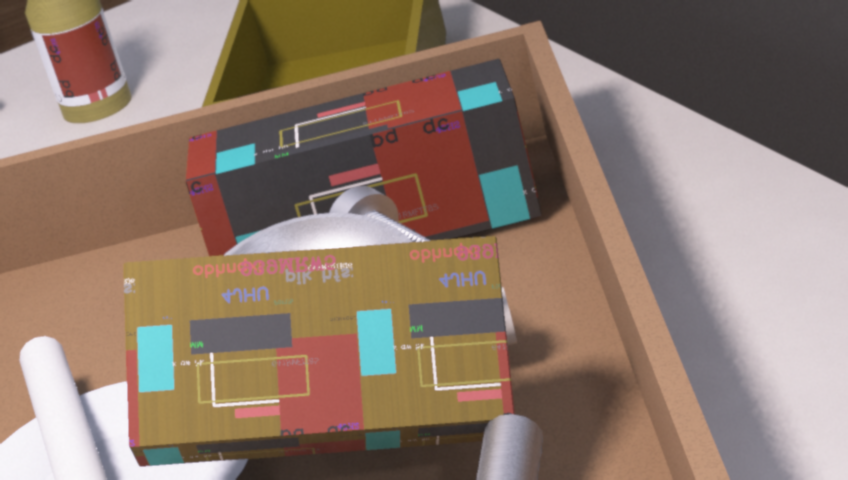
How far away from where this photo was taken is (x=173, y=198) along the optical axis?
1215 millimetres

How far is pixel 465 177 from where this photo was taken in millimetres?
1108

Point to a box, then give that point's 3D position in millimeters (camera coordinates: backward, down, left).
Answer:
[381,144], at (-1095, -55, 24)

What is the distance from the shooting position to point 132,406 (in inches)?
34.34

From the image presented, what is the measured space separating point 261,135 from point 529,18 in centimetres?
48.1

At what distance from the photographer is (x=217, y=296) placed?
892mm

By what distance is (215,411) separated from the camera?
872 millimetres

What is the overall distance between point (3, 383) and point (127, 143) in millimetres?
177

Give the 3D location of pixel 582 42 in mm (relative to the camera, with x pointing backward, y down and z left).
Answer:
(-1494, -154, -124)

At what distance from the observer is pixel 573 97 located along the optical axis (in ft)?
4.150

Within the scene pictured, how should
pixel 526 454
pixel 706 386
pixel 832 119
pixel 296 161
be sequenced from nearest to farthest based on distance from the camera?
pixel 526 454 → pixel 706 386 → pixel 296 161 → pixel 832 119

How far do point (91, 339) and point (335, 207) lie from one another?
0.190 metres

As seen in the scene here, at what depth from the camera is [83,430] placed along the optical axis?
0.978 metres

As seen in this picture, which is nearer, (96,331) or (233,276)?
(233,276)

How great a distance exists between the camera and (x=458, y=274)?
2.945 feet

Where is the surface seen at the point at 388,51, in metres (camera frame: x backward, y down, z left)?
(-1.391, -0.137, 0.026)

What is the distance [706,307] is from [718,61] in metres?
0.348

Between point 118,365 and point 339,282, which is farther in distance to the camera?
point 118,365
